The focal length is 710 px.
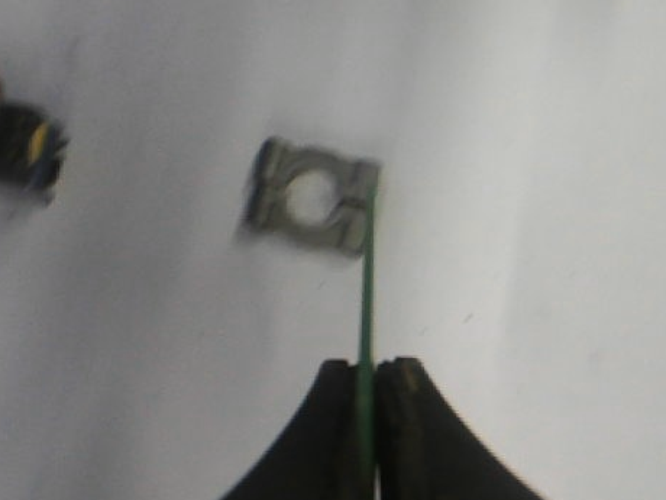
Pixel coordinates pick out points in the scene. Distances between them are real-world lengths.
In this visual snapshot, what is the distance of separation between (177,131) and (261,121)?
0.121ft

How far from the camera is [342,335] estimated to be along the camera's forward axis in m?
0.298

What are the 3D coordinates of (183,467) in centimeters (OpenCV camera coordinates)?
(-6.0, 8.7, 28.8)

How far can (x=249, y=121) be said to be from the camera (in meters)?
0.318

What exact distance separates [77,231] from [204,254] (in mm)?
55

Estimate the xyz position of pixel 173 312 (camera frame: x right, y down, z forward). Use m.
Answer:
(-0.067, 0.026, 0.300)

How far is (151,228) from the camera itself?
0.308m

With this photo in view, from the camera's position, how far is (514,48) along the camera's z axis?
0.323 m

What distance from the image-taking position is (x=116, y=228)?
308 millimetres

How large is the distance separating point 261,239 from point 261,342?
44 mm

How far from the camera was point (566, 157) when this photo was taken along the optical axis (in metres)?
0.312

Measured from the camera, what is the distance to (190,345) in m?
0.298

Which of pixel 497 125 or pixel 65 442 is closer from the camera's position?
pixel 65 442

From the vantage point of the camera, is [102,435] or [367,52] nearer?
[102,435]

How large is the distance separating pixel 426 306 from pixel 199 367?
9.8 centimetres

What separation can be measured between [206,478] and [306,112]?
0.160m

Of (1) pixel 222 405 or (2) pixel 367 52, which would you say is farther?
(2) pixel 367 52

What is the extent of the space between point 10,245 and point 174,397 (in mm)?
95

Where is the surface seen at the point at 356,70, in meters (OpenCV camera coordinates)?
(0.011, -0.082, 0.323)

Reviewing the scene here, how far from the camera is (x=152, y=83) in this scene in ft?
1.057

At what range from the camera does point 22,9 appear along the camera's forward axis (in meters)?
0.330
